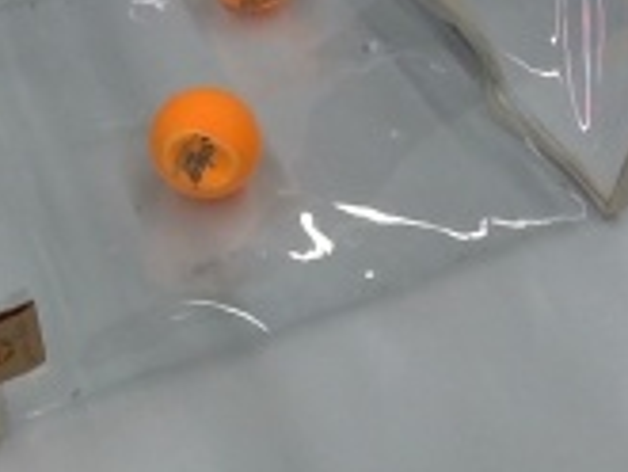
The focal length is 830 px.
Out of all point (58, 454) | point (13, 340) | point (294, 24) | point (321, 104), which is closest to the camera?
point (13, 340)

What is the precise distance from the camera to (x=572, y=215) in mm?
323

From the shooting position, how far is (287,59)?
14.14 inches

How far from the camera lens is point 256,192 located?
0.32 m

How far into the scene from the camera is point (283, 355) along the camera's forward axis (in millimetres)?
277

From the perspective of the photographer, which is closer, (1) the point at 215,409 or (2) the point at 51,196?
(1) the point at 215,409

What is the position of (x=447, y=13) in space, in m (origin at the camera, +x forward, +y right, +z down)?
(0.381, 0.060, -0.101)

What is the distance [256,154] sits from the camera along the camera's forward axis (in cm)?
30.4

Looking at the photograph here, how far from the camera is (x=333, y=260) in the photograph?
301 mm

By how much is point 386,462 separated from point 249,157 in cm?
11.8

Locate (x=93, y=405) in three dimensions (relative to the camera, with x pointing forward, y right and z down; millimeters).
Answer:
(261, -71, 54)

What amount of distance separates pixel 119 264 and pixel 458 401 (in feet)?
0.42

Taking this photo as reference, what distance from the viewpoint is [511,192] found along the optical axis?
0.33m

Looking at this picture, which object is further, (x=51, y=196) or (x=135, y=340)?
(x=51, y=196)

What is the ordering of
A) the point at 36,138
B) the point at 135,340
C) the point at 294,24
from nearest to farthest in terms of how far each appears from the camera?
1. the point at 135,340
2. the point at 36,138
3. the point at 294,24

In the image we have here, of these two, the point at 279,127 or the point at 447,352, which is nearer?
the point at 447,352

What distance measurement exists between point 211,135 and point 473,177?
10.8 centimetres

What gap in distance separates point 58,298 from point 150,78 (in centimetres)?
11.0

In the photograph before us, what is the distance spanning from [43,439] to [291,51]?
0.641 ft

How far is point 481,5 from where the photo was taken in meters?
0.38

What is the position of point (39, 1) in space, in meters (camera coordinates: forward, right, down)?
(0.367, -0.122, -0.104)

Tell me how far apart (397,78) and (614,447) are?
17.5 cm

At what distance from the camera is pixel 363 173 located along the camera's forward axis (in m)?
0.33
